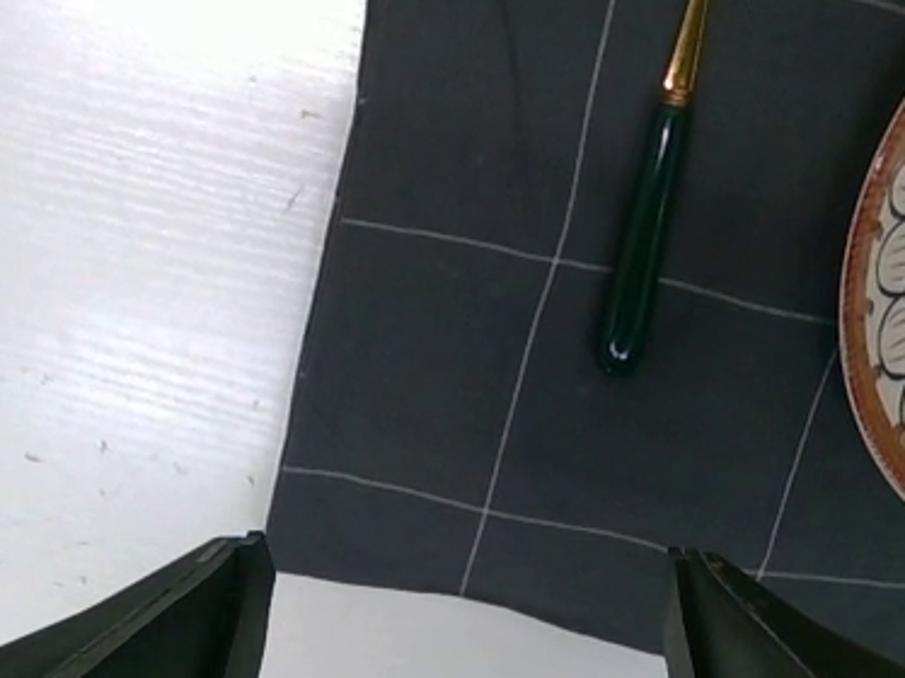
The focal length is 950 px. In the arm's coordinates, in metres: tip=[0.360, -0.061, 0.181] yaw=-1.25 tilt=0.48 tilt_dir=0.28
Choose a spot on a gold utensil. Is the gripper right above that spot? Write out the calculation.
Gold utensil: at (630, 269)
Going straight down, the gripper lands at: (473, 307)
Error right in the image: about 0.048 m
Error up in the image: about 0.012 m
Image right, in the arm's axes = (cos(yaw), sin(yaw)) = (cos(-1.25), sin(-1.25)) = (0.315, -0.949)
Image up, in the arm's axes = (-sin(yaw), cos(yaw)) = (0.949, 0.315)
Move = error right * image right + error up * image up = 0.048 * (0.315, -0.949) + 0.012 * (0.949, 0.315) = (0.027, -0.042) m
Goal = tip + move = (0.360, -0.061) + (0.027, -0.042) = (0.387, -0.103) m
Distance to move = sqrt(0.027^2 + (-0.042)^2) = 0.050 m
Lined up (within 0.02 m)? 0.050 >= 0.02, so no
